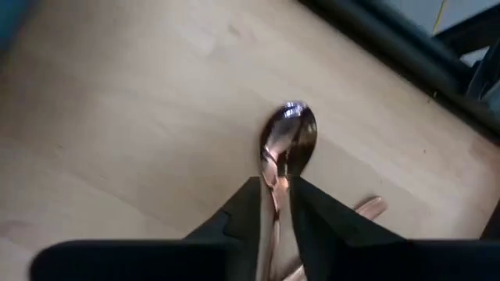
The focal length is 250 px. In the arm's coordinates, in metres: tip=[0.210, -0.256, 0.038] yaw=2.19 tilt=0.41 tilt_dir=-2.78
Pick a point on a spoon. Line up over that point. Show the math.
Spoon: at (287, 150)
Spot straight below the gripper: (261, 175)
Error right in the picture: about 0.015 m
Error up in the picture: about 0.015 m
Picture right, in the arm's axes = (cos(yaw), sin(yaw)) = (cos(2.19), sin(2.19)) = (-0.580, 0.814)
Picture up, in the arm's axes = (-sin(yaw), cos(yaw)) = (-0.814, -0.580)
Move = error right * picture right + error up * picture up = 0.015 * (-0.580, 0.814) + 0.015 * (-0.814, -0.580) = (-0.021, 0.004) m
Goal = tip + move = (0.210, -0.256) + (-0.021, 0.004) = (0.189, -0.252) m
Distance to move = sqrt((-0.021)^2 + 0.004^2) = 0.021 m
Lined up before moving (within 0.02 m)? 0.021 >= 0.02, so no
